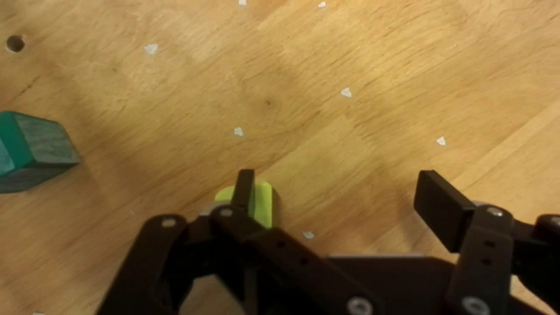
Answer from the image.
What's the distance to the spot at pixel x=167, y=124 from the camera position?
A) 0.327 m
B) 0.191 m
C) 0.112 m
D) 0.559 m
-> B)
What's the range from the camera to the yellow block at x=264, y=202?
A) 0.814 m
B) 0.173 m
C) 0.376 m
-> B)
Report the depth value at the spot at pixel x=163, y=249.
A) 0.135 m
B) 0.065 m
C) 0.094 m
D) 0.045 m
-> C)
Which one's further back, the spot at pixel x=343, y=177 or the spot at pixel x=161, y=289?
A) the spot at pixel x=343, y=177
B) the spot at pixel x=161, y=289
-> A)
